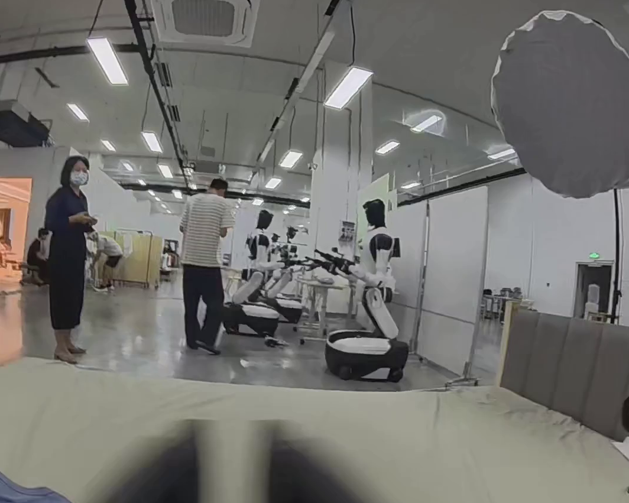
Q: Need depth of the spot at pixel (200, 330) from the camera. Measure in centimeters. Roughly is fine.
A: 309 centimeters
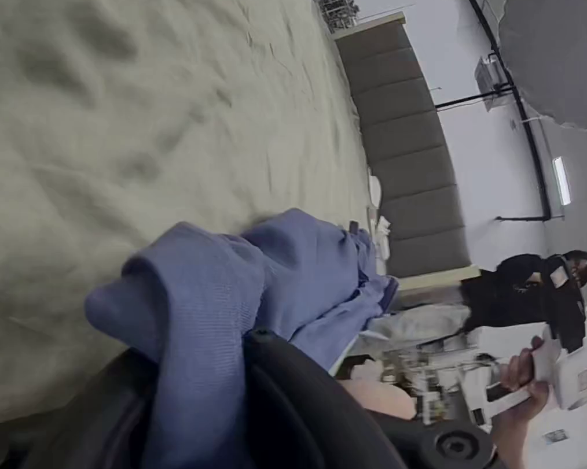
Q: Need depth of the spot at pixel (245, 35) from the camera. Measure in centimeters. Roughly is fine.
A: 24 centimeters
